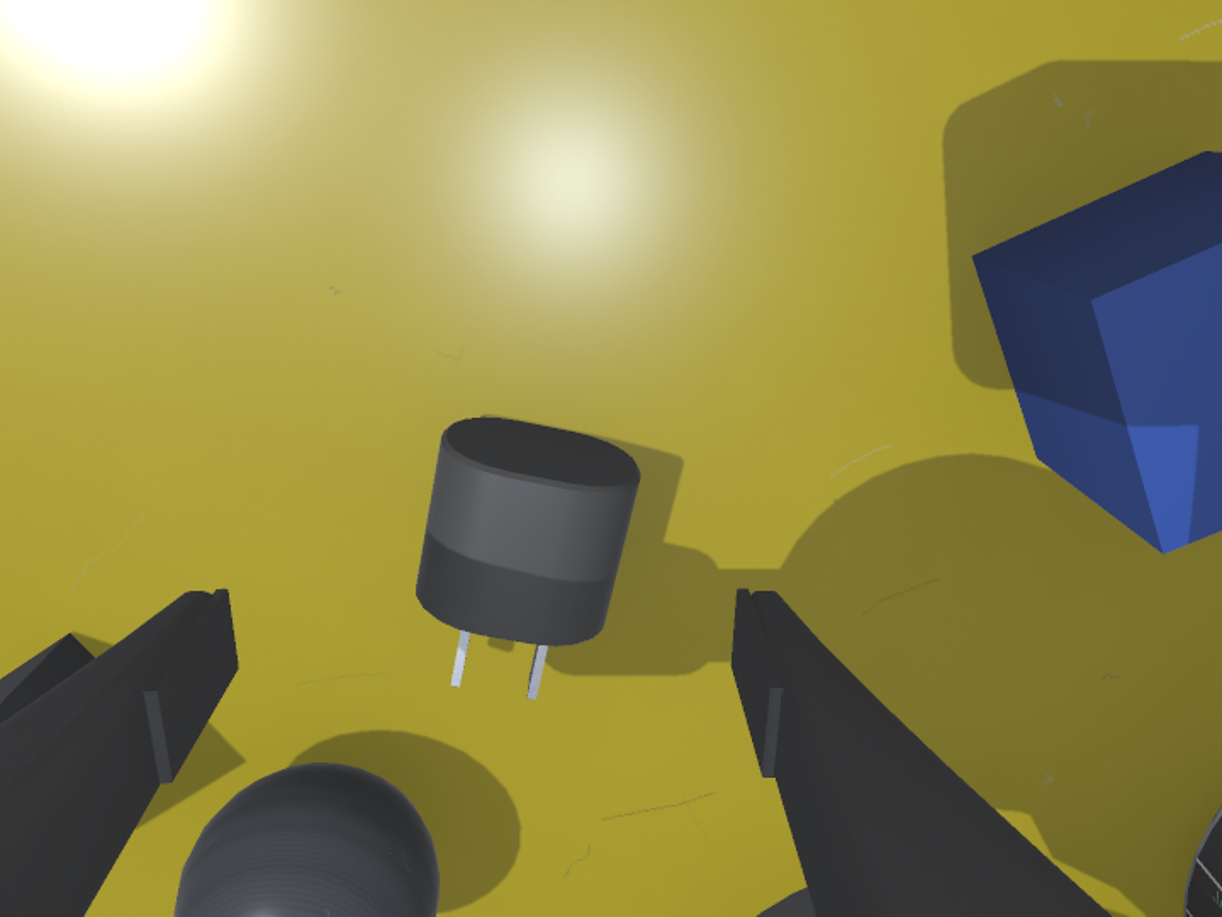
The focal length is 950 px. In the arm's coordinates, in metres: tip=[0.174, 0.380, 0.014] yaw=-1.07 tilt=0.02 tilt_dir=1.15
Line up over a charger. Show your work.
Charger: at (525, 535)
Going straight down, the gripper lands at: (501, 549)
Offset right in the image ≈ 0.004 m
Offset up in the image ≈ 0.003 m
Image right, in the arm's axes = (cos(yaw), sin(yaw)) = (cos(-1.07), sin(-1.07)) = (0.480, -0.877)
Image up, in the arm's axes = (-sin(yaw), cos(yaw)) = (0.877, 0.480)
Move = offset right × image right + offset up × image up = 0.004 × (0.480, -0.877) + 0.003 × (0.877, 0.480) = (0.005, -0.002) m
Goal = tip + move = (0.174, 0.380) + (0.005, -0.002) = (0.179, 0.378) m
Length of the move = √(0.005² + (-0.002)²) = 0.005 m
Lined up before moving (within 0.02 m)? 0.005 < 0.02, so yes
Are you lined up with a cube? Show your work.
Cube: at (1124, 347)
Going straight down, the gripper lands at: (501, 549)
Offset right in the image ≈ 0.078 m
Offset up in the image ≈ 0.034 m
Image right, in the arm's axes = (cos(yaw), sin(yaw)) = (cos(-1.07), sin(-1.07)) = (0.480, -0.877)
Image up, in the arm's axes = (-sin(yaw), cos(yaw)) = (0.877, 0.480)
Move = offset right × image right + offset up × image up = 0.078 × (0.480, -0.877) + 0.034 × (0.877, 0.480) = (0.067, -0.052) m
Goal = tip + move = (0.174, 0.380) + (0.067, -0.052) = (0.241, 0.328) m
Length of the move = √(0.067² + (-0.052)²) = 0.085 m
Lined up (within 0.02 m)? 0.085 ≥ 0.02, so no
